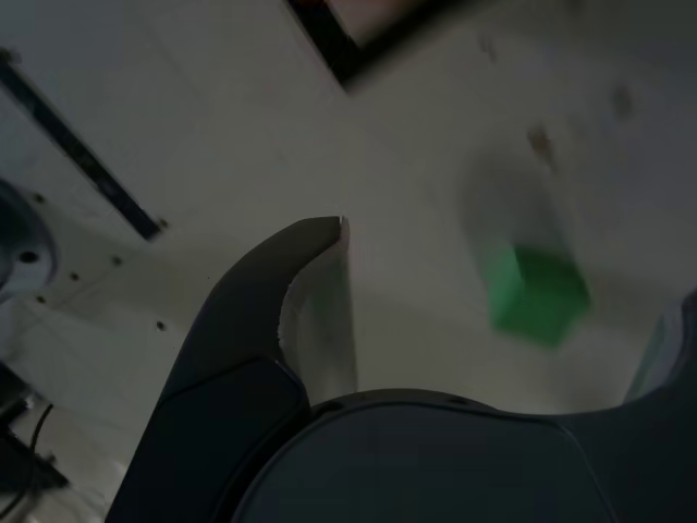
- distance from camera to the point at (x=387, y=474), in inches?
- Around 2.1 in.
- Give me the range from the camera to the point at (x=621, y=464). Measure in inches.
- Roughly 2.0 in.
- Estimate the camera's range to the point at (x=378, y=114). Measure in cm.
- It's about 23.6 cm away.
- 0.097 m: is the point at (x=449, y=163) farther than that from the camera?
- Yes.
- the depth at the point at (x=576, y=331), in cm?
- About 27.9 cm.
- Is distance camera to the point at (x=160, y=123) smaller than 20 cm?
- No.
